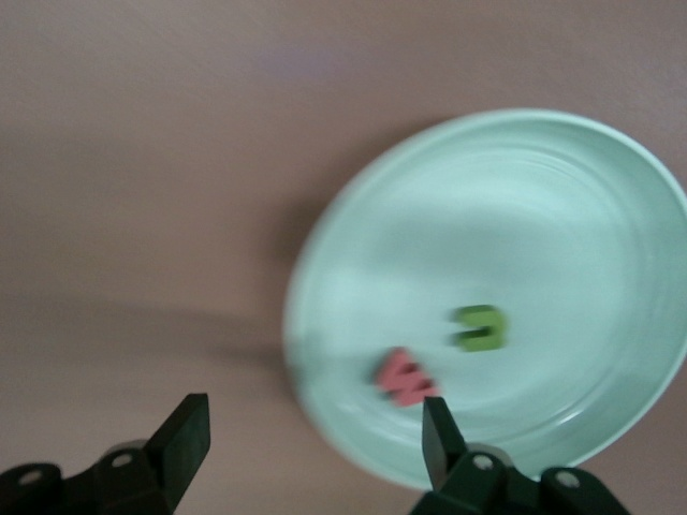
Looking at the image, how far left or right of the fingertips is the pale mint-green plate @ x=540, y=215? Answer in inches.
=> right 4.1
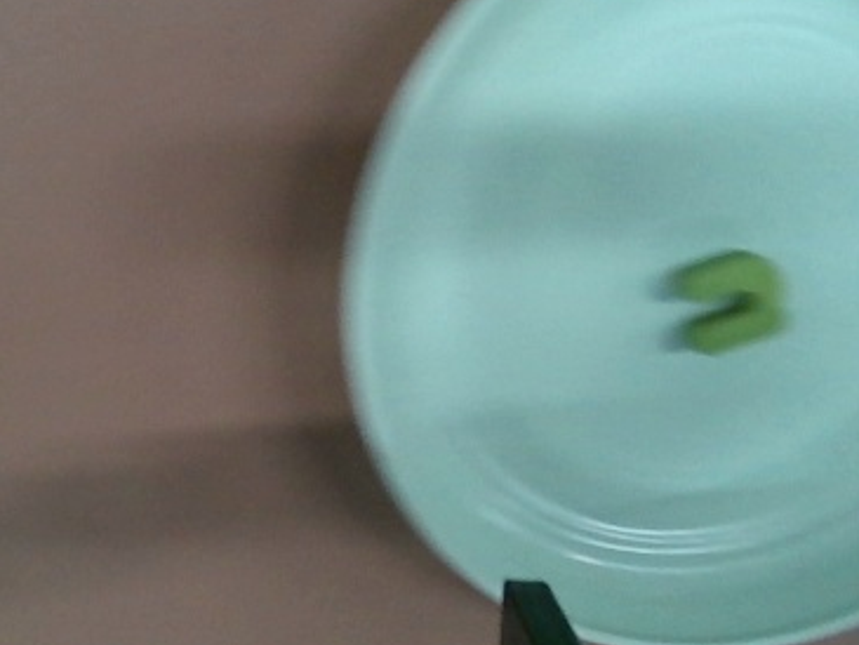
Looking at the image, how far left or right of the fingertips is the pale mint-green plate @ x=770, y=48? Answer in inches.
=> right 4.7
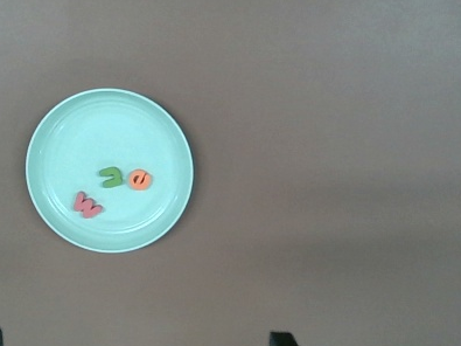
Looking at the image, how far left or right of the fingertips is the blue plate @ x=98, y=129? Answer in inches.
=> left 2.8
